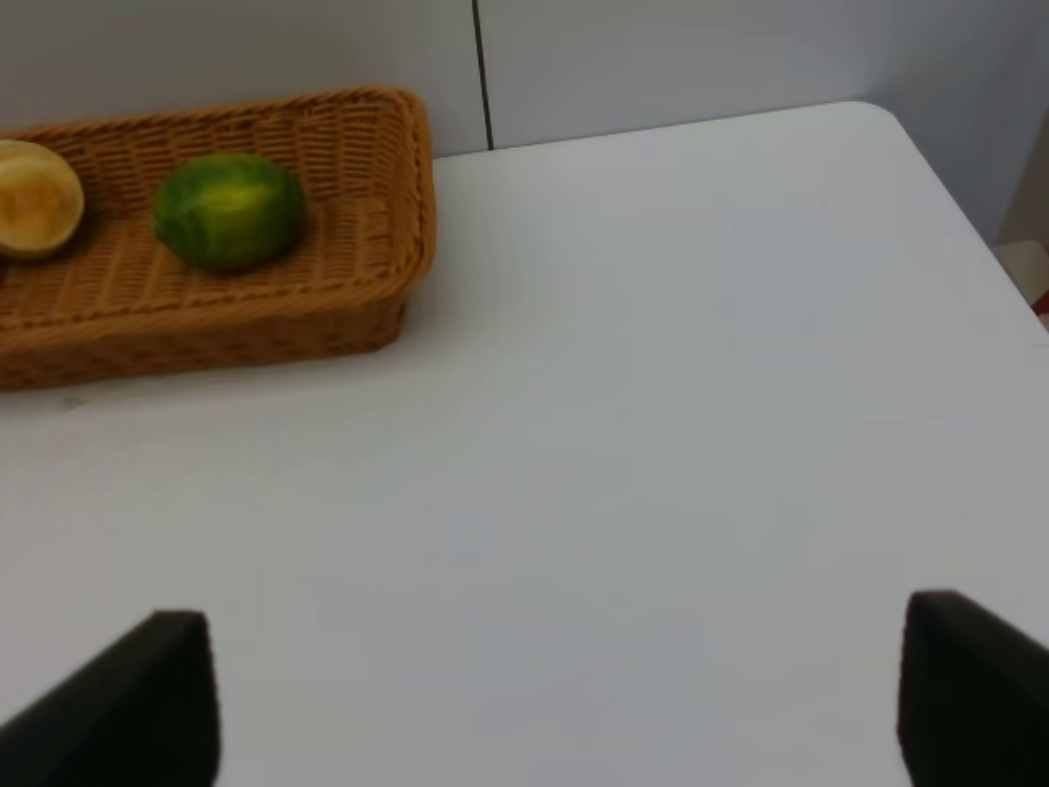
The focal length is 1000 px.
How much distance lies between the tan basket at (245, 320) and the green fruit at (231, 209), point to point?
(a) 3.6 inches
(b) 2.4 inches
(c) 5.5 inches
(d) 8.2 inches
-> a
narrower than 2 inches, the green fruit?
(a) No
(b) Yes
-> a
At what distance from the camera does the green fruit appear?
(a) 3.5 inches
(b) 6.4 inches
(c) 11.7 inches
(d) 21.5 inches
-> d
